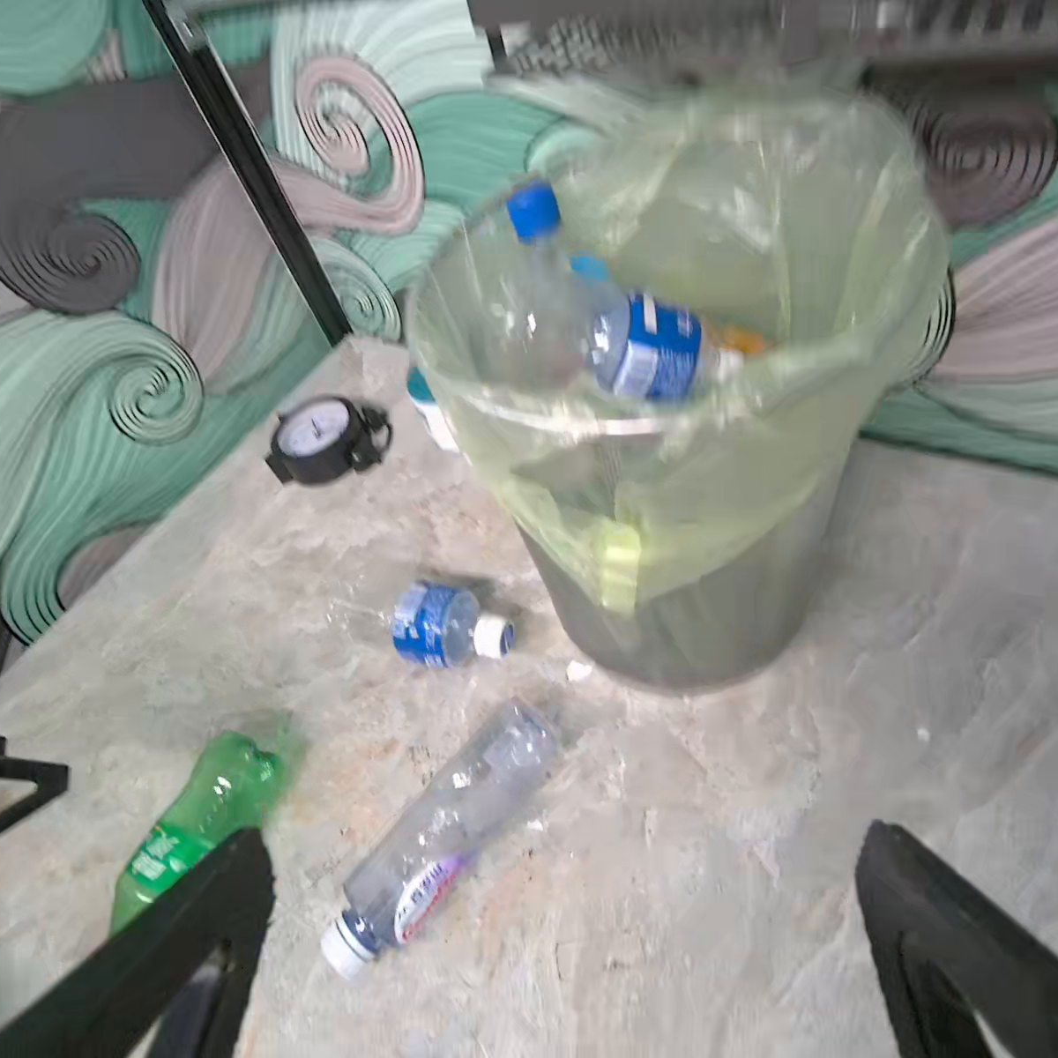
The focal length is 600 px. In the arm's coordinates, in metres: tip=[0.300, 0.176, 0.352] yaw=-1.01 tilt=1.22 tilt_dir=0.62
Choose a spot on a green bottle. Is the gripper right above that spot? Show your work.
Green bottle: pixel (234, 787)
Going straight down, the gripper lands at: (654, 1037)
Gap right in the picture ≈ -0.286 m
Gap up in the picture ≈ 0.135 m
Picture right, in the arm's axes = (cos(yaw), sin(yaw)) = (cos(-1.01), sin(-1.01)) = (0.532, -0.847)
Picture up, in the arm's axes = (-sin(yaw), cos(yaw)) = (0.847, 0.532)
Move = gap right · picture right + gap up · picture up = -0.286 · (0.532, -0.847) + 0.135 · (0.847, 0.532) = (-0.038, 0.314) m
New position = tip + move = (0.300, 0.176) + (-0.038, 0.314) = (0.262, 0.490) m
Length of the move = √((-0.038)² + 0.314²) = 0.316 m
Lined up (within 0.02 m)? 0.316 ≥ 0.02, so no
